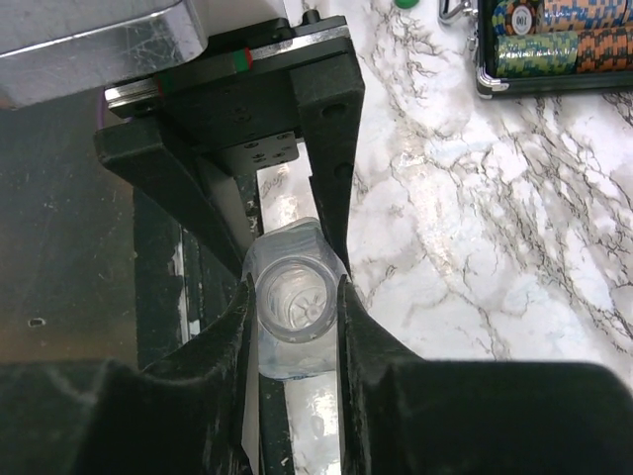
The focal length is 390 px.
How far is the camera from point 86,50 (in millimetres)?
73

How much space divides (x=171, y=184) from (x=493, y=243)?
1.038 ft

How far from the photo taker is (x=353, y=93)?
0.384 feet

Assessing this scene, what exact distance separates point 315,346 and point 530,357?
0.279 meters

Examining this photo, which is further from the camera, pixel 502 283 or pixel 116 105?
pixel 502 283

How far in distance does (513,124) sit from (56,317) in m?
0.553

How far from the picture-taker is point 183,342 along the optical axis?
408 millimetres

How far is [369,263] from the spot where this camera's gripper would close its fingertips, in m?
0.245

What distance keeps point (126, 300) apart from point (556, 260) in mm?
446

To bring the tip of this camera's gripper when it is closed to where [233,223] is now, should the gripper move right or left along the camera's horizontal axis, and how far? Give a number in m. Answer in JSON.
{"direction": "left", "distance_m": 0.033}

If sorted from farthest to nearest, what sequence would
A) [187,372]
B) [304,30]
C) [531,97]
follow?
[531,97] → [304,30] → [187,372]

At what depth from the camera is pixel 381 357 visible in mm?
78

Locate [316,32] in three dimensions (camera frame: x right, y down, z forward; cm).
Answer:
(-0.1, -6.5, 12.0)

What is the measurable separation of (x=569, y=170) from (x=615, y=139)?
5.3 centimetres

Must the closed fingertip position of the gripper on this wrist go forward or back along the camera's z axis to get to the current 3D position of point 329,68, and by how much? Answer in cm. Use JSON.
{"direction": "back", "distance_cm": 3.2}

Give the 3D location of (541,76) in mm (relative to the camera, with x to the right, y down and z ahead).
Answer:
(209, -153, 360)

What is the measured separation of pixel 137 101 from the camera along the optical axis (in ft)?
0.394

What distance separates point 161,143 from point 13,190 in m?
0.549

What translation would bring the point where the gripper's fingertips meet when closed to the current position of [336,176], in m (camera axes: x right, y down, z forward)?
(0.013, -0.044, 0.003)

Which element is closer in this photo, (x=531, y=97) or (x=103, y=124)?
(x=531, y=97)

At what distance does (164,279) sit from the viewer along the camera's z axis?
1.419ft

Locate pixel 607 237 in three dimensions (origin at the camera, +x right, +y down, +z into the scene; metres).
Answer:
(0.259, -0.002, 0.345)

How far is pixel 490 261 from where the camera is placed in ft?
1.188

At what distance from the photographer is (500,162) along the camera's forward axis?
1.257ft

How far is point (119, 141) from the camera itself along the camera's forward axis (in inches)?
4.64

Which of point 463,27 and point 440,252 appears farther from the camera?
point 463,27

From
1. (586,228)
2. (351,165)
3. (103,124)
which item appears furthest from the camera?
(103,124)
